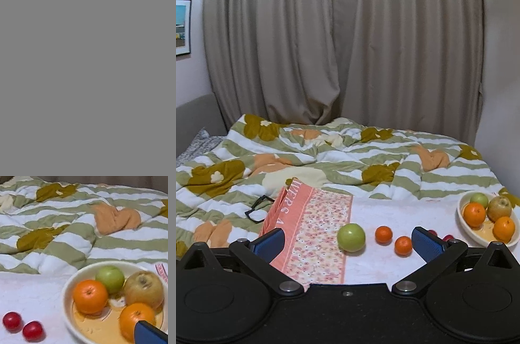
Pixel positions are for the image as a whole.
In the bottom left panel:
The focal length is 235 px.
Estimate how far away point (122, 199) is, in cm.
114.6
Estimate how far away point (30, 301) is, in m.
0.430
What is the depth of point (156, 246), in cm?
83.0
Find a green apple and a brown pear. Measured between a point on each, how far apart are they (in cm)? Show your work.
Green apple: at (109, 279), depth ≈ 39.9 cm
Brown pear: at (144, 289), depth ≈ 35.6 cm
Gap in the image plane ≈ 5.1 cm
Depth gap = 39.9 - 35.6 = 4.3 cm
Distance = sqrt(gap in the image plane^2 + depth gap^2) = sqrt(5.1^2 + 4.3^2) = 6.7 cm
